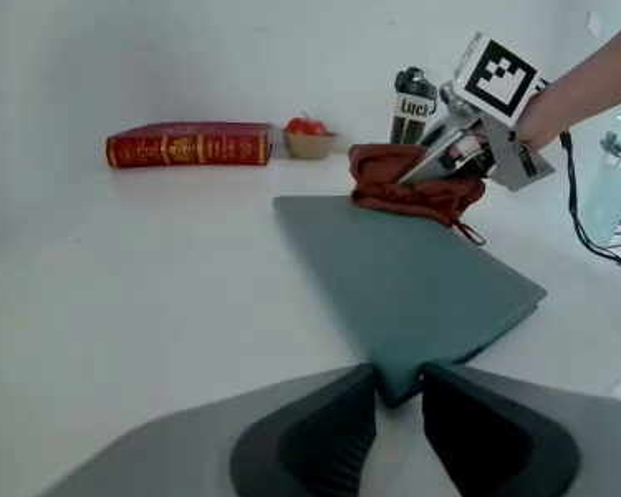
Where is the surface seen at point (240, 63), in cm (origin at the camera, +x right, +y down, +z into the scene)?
(-16.5, -37.5, 46.6)

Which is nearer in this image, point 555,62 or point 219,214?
point 219,214

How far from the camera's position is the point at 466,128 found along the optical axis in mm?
187

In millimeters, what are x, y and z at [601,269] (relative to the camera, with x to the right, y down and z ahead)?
(377, 30, 185)

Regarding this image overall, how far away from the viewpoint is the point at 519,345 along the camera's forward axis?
0.116m

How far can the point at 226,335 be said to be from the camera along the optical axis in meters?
0.130

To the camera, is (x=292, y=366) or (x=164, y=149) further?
(x=164, y=149)

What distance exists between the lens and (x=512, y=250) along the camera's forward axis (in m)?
0.217

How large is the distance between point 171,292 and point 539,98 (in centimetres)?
34.1

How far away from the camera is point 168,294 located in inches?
6.12

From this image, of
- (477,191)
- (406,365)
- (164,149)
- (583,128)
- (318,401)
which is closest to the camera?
(318,401)

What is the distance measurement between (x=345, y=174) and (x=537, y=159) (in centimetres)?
29.1

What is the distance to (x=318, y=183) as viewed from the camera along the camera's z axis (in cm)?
36.5

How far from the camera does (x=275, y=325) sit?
13.7 cm

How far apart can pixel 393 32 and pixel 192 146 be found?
1.569 feet

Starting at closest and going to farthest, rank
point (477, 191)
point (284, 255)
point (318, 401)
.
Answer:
point (318, 401)
point (284, 255)
point (477, 191)

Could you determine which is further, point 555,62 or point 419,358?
point 555,62

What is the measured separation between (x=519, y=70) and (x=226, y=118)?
54.2cm

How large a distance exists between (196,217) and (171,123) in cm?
39.3

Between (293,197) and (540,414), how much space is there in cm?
25.6

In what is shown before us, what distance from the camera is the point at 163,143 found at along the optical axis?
38.3cm

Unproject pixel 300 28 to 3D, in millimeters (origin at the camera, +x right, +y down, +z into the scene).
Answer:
(-50, -451, 434)

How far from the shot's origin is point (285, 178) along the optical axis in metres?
0.372
